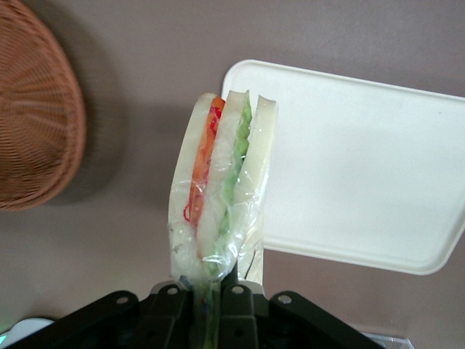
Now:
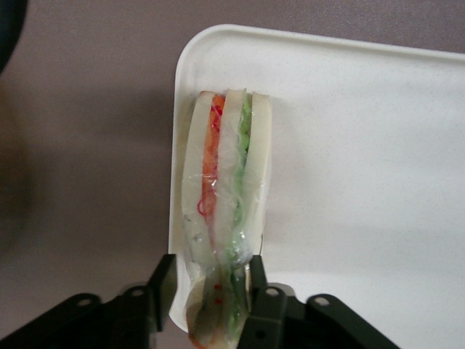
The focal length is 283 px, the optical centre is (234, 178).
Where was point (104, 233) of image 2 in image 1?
[168, 175]
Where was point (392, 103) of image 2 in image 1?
[333, 102]
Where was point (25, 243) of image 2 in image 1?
[115, 182]
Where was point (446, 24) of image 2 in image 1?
[356, 65]
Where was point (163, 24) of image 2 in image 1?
[217, 56]
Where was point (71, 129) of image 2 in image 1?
[157, 111]
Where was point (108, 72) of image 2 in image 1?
[183, 80]
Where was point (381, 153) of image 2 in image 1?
[328, 128]
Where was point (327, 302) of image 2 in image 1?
on the gripper
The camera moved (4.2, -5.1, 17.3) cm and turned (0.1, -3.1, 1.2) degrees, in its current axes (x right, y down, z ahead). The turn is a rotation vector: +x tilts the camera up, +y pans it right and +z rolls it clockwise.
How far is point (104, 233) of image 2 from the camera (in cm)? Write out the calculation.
Same point in image 1: (168, 175)
Lens distortion: small
Corrected for the turn = (168, 175) rotated by (-0.1, 3.1, -1.2) degrees = (184, 177)
Parallax in x = 184 - 104 = 80 px
Pixels from centre = 184 - 234 = -50 px
Depth = (focal length * move right - pixels from centre * move ahead) / parallax = (283 * 4.2 - (-50) * 17.3) / 80 = (1188.6 - (-865)) / 80 = 2053.6 / 80 = 25.7 cm
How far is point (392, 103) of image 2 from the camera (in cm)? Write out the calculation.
Same point in image 1: (333, 102)
Lens distortion: small
Corrected for the turn = (333, 102) rotated by (-0.1, 3.1, -1.2) degrees = (349, 99)
Parallax in x = 349 - 392 = -43 px
Pixels from centre = 349 - 234 = 115 px
Depth = (focal length * move right - pixels from centre * move ahead) / parallax = (283 * 4.2 - 115 * 17.3) / (-43) = (1188.6 - 1989.5) / (-43) = -800.9 / (-43) = 18.6 cm
